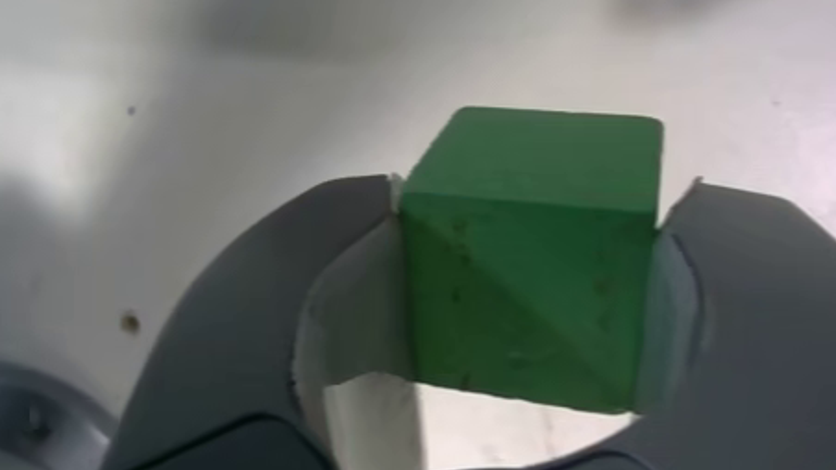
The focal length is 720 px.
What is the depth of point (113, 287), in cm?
26.8
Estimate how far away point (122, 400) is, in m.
0.298
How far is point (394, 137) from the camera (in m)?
0.227
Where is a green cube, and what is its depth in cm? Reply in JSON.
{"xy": [528, 204], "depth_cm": 10.0}
